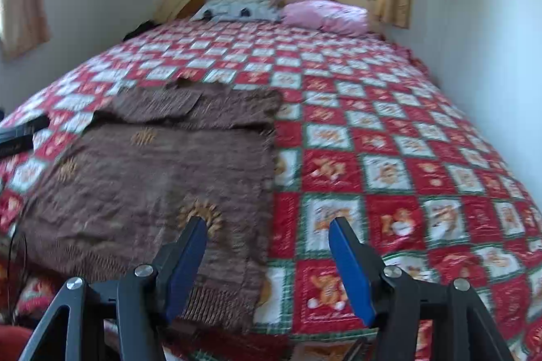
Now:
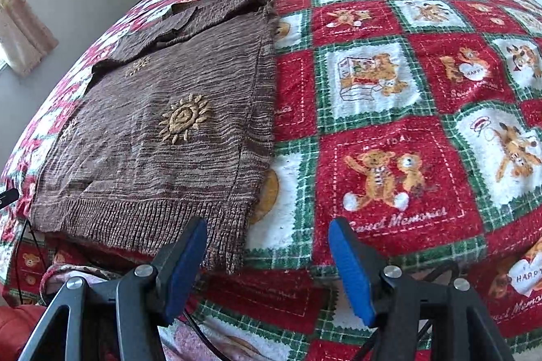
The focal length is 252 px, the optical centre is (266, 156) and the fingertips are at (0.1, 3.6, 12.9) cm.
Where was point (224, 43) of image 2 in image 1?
[233, 161]
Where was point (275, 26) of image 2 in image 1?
[274, 161]
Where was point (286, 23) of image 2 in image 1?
[283, 159]
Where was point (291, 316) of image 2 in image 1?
out of view
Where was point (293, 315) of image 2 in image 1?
out of view
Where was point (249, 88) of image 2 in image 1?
[254, 213]
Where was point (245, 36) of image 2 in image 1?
[251, 161]
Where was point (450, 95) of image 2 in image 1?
[381, 245]
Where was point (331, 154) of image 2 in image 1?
[303, 273]
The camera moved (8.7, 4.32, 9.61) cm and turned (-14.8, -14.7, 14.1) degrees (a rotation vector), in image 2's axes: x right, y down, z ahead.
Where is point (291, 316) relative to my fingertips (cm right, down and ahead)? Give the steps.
In image 1: out of view, so can't triangulate
Depth ≈ 15.4 cm
Right of the camera ≈ 1.8 cm
Down from the camera ≈ 11.5 cm
Offset = (right, down, depth) - fingertips = (1.8, 11.5, 15.4) - (0.1, 3.6, 12.9) = (1.7, 7.9, 2.5) cm
Between the fingers? no
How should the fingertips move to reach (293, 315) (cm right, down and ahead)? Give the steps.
In image 1: out of view, so can't triangulate
Depth ≈ 15.4 cm
Right of the camera ≈ 2.0 cm
Down from the camera ≈ 11.4 cm
Offset = (right, down, depth) - fingertips = (2.0, 11.4, 15.4) - (0.1, 3.6, 12.9) = (1.9, 7.8, 2.5) cm
Between the fingers? no
